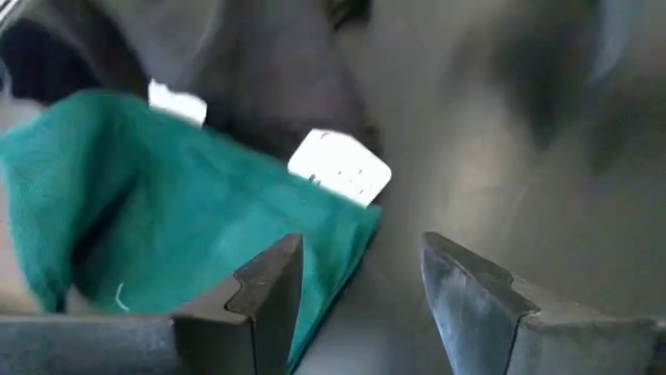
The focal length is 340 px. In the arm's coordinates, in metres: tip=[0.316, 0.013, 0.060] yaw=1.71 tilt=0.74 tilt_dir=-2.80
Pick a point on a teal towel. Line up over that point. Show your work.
Teal towel: at (183, 202)
Where the gripper would land: (380, 276)
Error right in the image ≈ -0.109 m
Error up in the image ≈ 0.043 m
Image right, in the arm's axes = (cos(yaw), sin(yaw)) = (cos(1.71), sin(1.71)) = (-0.139, 0.990)
Image up, in the arm's axes = (-sin(yaw), cos(yaw)) = (-0.990, -0.139)
Move = error right · image right + error up · image up = -0.109 · (-0.139, 0.990) + 0.043 · (-0.990, -0.139) = (-0.027, -0.114) m
New position = tip + move = (0.316, 0.013) + (-0.027, -0.114) = (0.289, -0.101) m
Length of the move = √((-0.027)² + (-0.114)²) = 0.117 m
Lined up before the move (within 0.02 m)? 0.117 ≥ 0.02, so no
